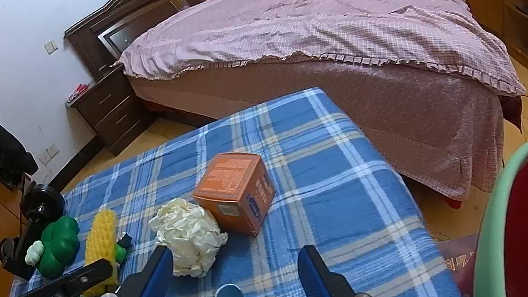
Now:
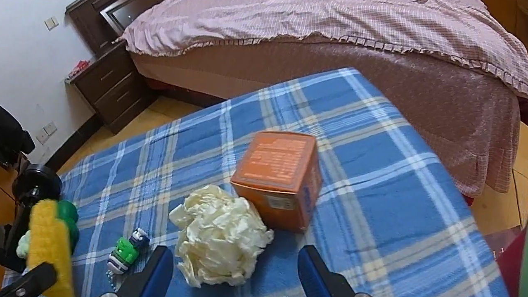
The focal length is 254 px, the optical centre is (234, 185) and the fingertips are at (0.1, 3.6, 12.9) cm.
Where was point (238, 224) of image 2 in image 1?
[193, 227]
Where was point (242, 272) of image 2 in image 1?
[200, 265]
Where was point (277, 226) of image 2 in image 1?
[231, 230]
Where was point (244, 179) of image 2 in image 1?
[201, 192]
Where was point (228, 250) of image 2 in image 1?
[186, 246]
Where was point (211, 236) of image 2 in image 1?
[173, 236]
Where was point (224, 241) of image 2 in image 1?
[182, 239]
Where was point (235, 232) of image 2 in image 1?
[190, 232]
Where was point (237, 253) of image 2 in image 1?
[194, 250]
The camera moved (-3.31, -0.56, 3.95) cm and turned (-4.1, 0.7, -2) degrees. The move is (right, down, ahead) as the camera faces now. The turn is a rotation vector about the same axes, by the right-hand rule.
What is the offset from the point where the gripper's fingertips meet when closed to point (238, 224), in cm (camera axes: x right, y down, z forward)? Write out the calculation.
In image 1: (193, 227)
Lens distortion: small
Corrected for the turn = (193, 227) rotated by (4.1, -0.7, 2) degrees = (189, 207)
Parallax in x = 189 - 238 = -49 px
Pixels from centre = 189 - 234 = -45 px
Depth = (focal length * move right - pixels from centre * move ahead) / parallax = (254 * (-3.31) - (-45) * 3.95) / (-49) = (-840.74 - (-177.75)) / (-49) = -662.99 / (-49) = 13.5 cm
Right of the camera = (x - centre x) * depth / focal length = (238 - 234) * 13.5 / 254 = 0.2 cm
Down from the camera = (y - centre y) * depth / focal length = (224 - 185) * 13.5 / 254 = 2.1 cm
From the fingertips = (right, down, depth) - fingertips = (0.2, 2.1, 13.5) - (0.1, 3.6, 12.9) = (0.1, -1.5, 0.6) cm
Between the fingers? maybe
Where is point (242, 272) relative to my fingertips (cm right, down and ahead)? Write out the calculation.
In image 1: (200, 265)
Lens distortion: small
Corrected for the turn = (200, 265) rotated by (4.1, -0.7, 2) degrees = (195, 244)
Parallax in x = 195 - 242 = -47 px
Pixels from centre = 195 - 234 = -39 px
Depth = (focal length * move right - pixels from centre * move ahead) / parallax = (254 * (-3.31) - (-39) * 3.95) / (-47) = (-840.74 - (-154.05)) / (-47) = -686.69 / (-47) = 14.6 cm
Right of the camera ≈ 0.5 cm
Down from the camera ≈ 5.2 cm
From the fingertips = (right, down, depth) - fingertips = (0.5, 5.2, 14.6) - (0.1, 3.6, 12.9) = (0.4, 1.6, 1.7) cm
Between the fingers? no
